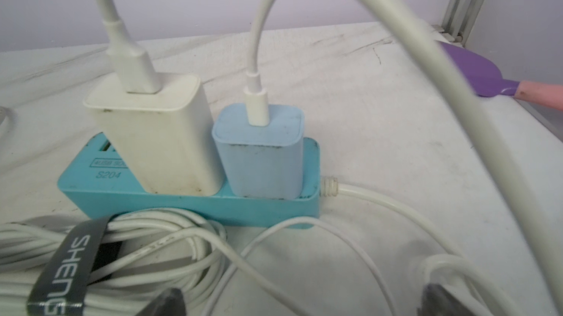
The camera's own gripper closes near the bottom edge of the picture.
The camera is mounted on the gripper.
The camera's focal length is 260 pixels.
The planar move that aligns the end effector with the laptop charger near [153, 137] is 7.1 cm left and 4.1 cm up.
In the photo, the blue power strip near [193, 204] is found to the left of the gripper.
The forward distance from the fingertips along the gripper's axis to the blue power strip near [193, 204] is 6.2 cm.
